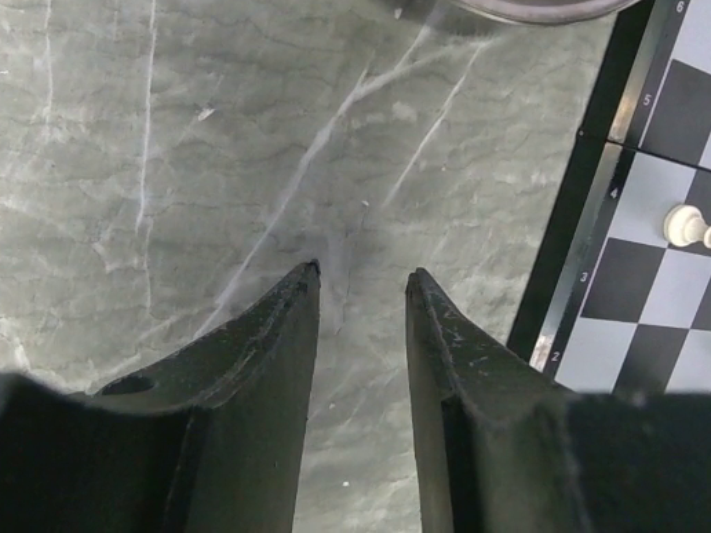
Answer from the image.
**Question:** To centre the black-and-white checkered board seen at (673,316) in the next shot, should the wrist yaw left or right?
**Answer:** Right

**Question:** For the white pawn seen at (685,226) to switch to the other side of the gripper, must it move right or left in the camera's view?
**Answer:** Left

